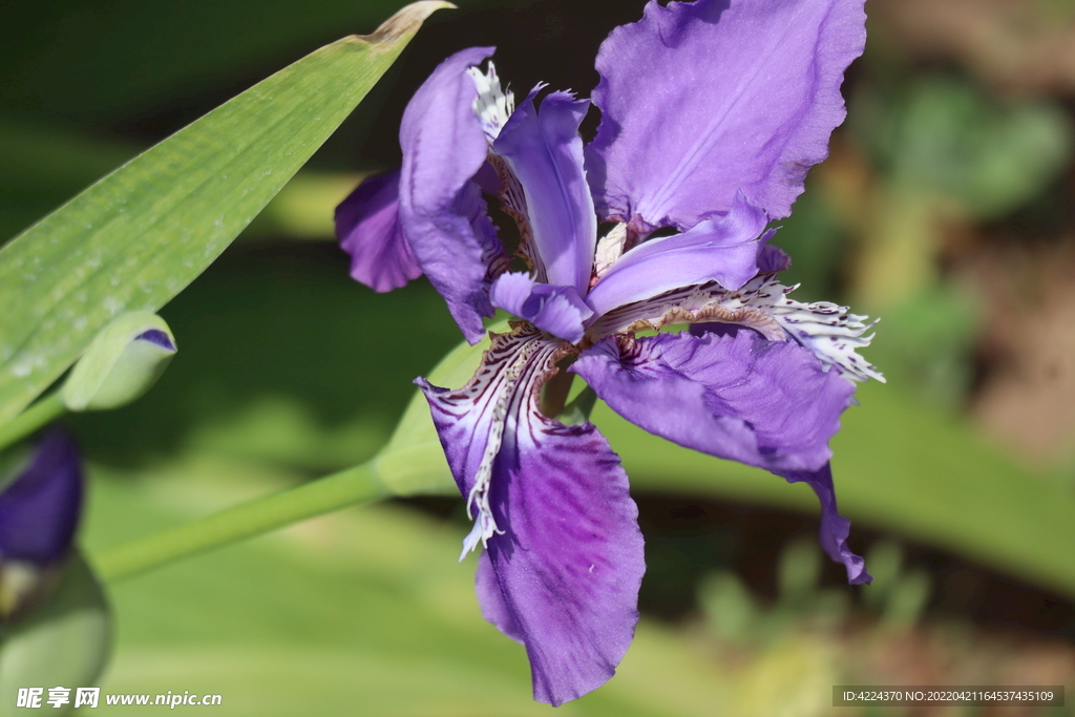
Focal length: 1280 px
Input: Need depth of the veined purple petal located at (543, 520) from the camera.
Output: 17.1 cm
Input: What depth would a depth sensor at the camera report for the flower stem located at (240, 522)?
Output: 19.3 cm
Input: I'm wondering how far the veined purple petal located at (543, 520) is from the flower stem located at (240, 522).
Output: 5.1 cm
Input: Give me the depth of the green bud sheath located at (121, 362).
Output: 17.8 cm
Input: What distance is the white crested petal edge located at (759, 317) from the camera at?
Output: 18.8 cm
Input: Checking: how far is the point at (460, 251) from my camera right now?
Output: 16.6 cm
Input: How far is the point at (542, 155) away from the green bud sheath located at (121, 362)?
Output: 6.6 cm
